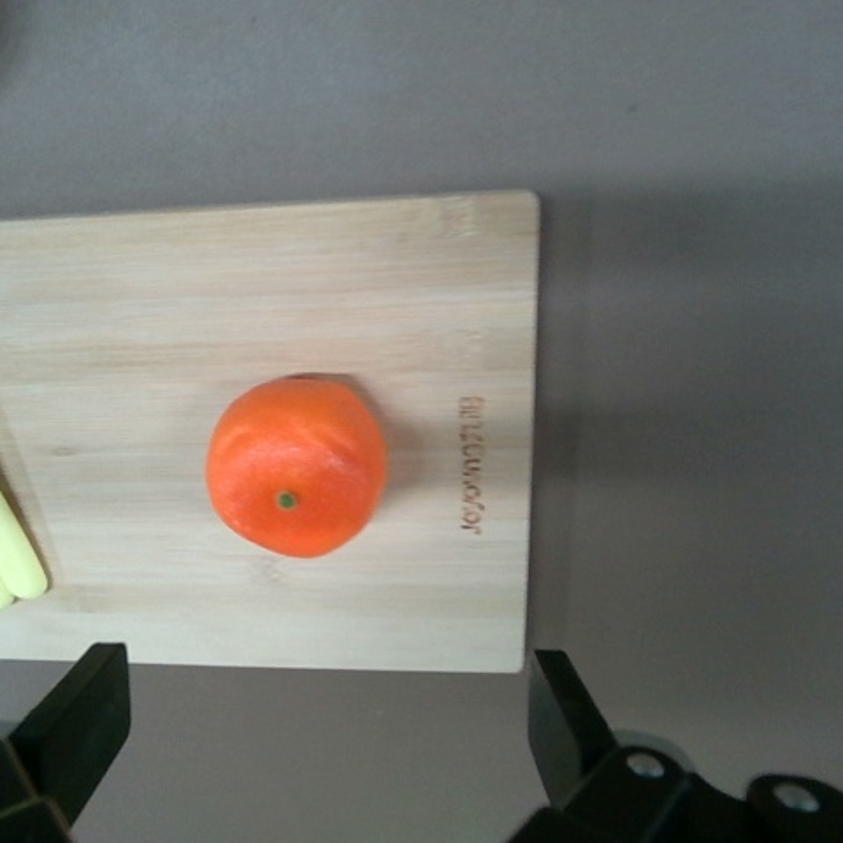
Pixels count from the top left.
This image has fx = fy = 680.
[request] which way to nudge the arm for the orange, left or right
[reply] Left
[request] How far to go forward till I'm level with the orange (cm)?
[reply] About 9.8 cm
